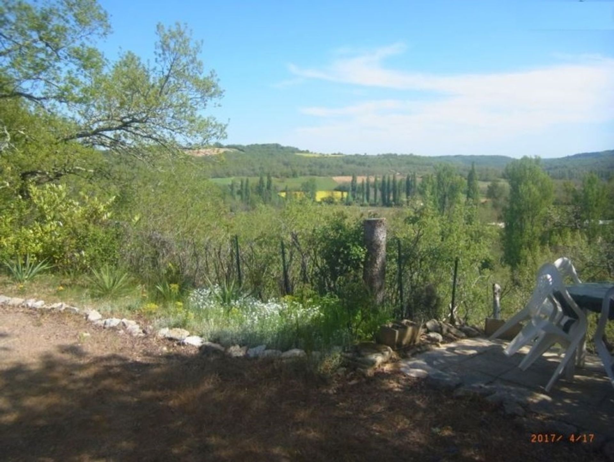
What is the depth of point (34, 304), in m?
6.410
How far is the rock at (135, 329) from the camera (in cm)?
548.0
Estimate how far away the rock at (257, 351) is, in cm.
465.2
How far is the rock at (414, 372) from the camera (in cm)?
411.3
